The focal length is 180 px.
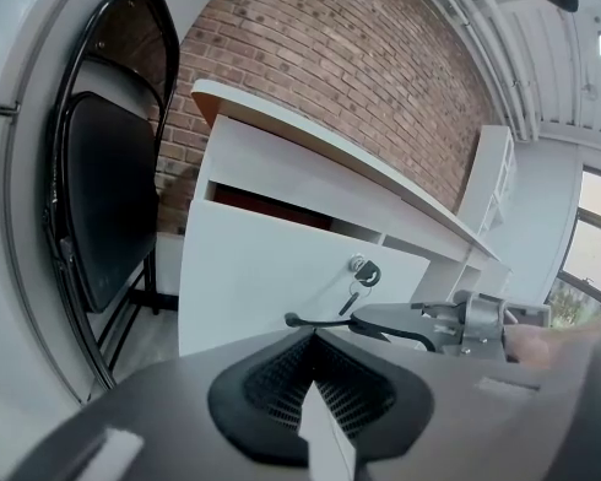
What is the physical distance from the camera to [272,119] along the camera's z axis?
164 mm

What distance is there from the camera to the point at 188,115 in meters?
0.568

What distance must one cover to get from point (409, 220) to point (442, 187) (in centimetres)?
132.1

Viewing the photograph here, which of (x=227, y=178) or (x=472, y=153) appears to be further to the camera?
(x=472, y=153)

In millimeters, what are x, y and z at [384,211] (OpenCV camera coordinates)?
(156, -54, 322)

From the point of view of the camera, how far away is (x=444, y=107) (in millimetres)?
969

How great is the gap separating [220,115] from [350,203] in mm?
222

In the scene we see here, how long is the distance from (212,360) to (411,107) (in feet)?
4.571

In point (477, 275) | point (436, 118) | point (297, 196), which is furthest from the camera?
point (436, 118)

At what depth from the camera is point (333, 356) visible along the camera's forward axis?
86 mm

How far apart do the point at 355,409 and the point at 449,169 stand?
1787mm

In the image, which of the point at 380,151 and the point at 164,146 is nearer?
the point at 164,146

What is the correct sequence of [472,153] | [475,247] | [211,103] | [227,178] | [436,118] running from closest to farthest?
[211,103]
[227,178]
[475,247]
[436,118]
[472,153]

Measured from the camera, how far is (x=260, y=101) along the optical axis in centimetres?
14.7

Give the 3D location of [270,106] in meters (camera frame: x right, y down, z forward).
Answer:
(-0.030, -0.126, 0.151)

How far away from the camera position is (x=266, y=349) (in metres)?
0.081

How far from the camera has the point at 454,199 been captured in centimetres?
137.7

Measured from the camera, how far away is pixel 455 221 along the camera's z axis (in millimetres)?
321

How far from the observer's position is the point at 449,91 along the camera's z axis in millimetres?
937

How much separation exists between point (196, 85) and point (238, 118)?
0.217 feet

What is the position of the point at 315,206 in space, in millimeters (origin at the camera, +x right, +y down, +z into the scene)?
(23, -51, 273)

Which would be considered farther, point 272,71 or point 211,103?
point 272,71

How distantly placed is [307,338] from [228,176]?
20.6cm
